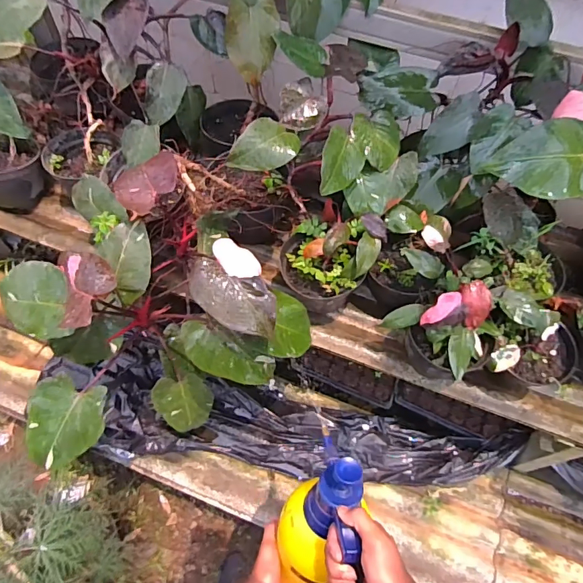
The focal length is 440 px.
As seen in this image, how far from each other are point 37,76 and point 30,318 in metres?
0.783

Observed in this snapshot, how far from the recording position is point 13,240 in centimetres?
134.5

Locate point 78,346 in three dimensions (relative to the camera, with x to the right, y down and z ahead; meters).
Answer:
(-0.423, 0.108, 0.868)

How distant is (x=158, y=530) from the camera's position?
137.6 cm

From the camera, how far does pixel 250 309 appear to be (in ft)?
2.313

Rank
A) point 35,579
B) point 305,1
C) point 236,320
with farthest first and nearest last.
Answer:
point 305,1 > point 35,579 > point 236,320

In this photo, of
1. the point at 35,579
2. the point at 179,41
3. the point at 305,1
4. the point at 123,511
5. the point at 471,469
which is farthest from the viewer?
the point at 179,41

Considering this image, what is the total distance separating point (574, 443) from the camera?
0.860m

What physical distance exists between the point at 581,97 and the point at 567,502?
930 mm

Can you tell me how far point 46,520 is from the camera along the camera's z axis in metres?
0.805

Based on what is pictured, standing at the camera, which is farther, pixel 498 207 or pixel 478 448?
pixel 478 448

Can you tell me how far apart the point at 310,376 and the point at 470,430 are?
0.427 meters

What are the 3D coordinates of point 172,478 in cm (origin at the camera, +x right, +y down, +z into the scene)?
(-29.2, 46.1, 107.9)

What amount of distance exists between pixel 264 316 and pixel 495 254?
0.518 m

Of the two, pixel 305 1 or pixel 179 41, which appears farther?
pixel 179 41

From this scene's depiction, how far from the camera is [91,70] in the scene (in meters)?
1.042

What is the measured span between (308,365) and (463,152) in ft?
2.081

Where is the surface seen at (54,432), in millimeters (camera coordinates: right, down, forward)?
(-422, 251, 780)

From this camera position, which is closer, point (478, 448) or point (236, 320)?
point (236, 320)

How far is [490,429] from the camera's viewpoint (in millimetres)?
1077

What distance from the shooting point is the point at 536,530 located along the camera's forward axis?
1038 millimetres

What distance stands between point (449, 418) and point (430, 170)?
0.629 meters

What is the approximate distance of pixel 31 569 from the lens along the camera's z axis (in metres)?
0.769
